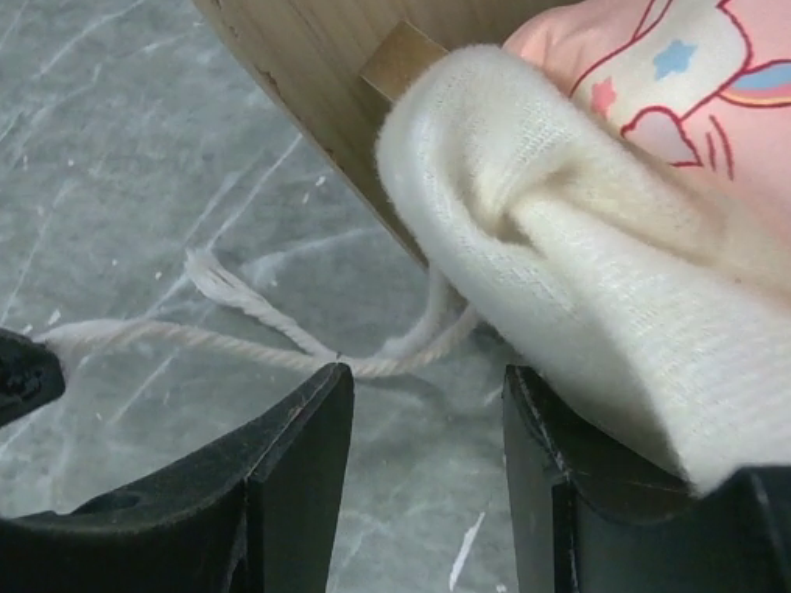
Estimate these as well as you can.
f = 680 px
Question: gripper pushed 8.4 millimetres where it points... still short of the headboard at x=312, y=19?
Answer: yes

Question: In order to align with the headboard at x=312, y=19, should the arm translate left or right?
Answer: left

